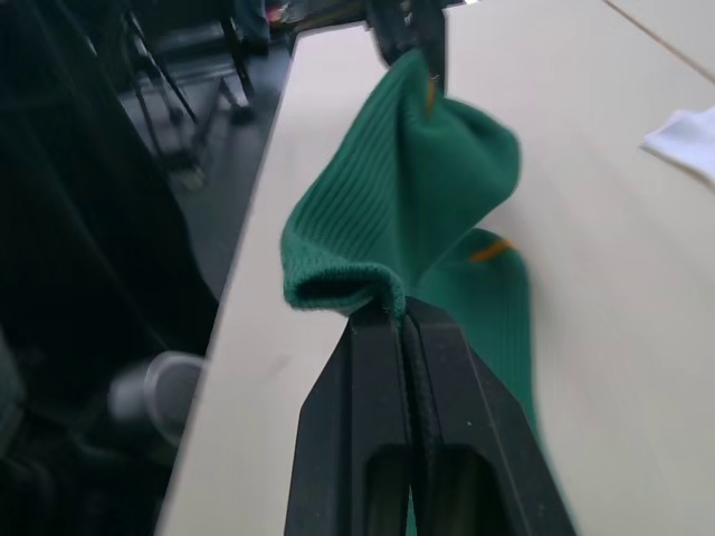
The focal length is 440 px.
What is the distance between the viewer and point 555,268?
25.1 centimetres

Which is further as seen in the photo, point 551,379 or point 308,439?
point 551,379

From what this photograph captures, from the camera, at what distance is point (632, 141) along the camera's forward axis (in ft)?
1.057

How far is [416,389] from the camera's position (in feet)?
0.214

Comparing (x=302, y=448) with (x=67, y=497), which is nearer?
(x=302, y=448)

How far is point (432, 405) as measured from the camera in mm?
62

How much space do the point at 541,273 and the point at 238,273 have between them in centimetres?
18.9

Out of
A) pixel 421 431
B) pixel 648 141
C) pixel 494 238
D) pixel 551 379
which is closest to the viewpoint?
pixel 421 431

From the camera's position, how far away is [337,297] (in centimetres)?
8.7

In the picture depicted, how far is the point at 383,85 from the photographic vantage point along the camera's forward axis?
0.133 metres

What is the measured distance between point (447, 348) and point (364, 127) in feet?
0.244

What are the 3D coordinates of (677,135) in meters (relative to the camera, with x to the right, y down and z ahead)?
(0.237, -0.098, 0.316)

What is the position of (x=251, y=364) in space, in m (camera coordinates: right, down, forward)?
(-0.057, 0.052, 0.239)

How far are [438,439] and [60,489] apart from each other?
35.2 centimetres

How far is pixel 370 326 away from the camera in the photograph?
7.4 cm

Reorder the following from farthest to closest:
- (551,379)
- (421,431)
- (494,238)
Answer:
(494,238)
(551,379)
(421,431)

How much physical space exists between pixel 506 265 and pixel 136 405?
30.7 cm

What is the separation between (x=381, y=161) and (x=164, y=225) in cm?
80.4

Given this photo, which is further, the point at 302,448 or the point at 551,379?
the point at 551,379

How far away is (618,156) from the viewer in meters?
0.312

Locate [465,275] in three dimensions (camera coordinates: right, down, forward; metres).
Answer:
(0.061, 0.004, 0.246)

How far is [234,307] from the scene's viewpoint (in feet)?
0.886

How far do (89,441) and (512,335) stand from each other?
321 mm
